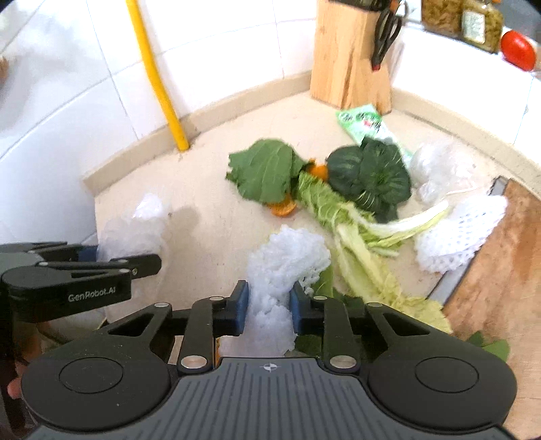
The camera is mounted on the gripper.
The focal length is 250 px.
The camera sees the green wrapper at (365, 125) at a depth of 346 millimeters.
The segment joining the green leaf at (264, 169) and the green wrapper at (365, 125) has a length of 192 millimeters.
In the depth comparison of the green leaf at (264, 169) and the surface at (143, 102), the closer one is the green leaf at (264, 169).
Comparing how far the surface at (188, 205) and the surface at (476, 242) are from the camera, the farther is the surface at (188, 205).
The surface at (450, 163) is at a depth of 200 millimeters.
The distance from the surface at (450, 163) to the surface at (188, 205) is 306 millimeters.
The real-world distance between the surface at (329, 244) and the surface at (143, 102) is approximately 371 millimeters.
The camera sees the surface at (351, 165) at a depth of 234 millimeters.
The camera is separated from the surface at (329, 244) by 237 millimeters.
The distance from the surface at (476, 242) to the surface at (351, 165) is 142 millimeters.
